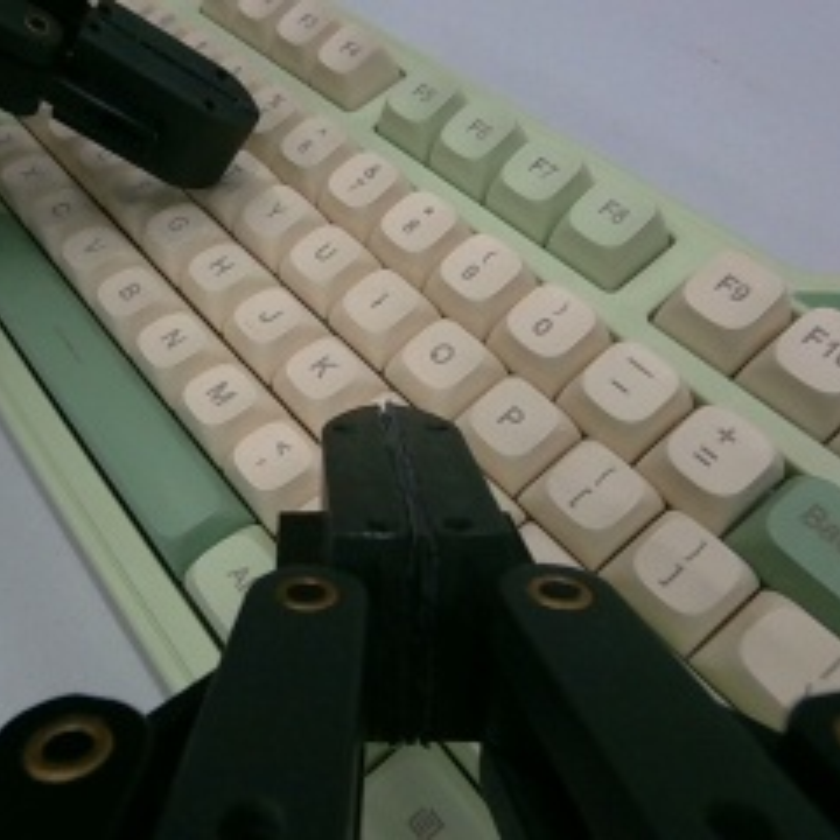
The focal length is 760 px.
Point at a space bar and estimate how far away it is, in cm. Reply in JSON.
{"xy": [187, 509], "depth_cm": 14.2}
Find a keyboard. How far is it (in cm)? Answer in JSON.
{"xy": [764, 442], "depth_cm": 12.4}
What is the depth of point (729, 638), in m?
0.115
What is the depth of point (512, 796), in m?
0.065
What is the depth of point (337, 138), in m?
0.181
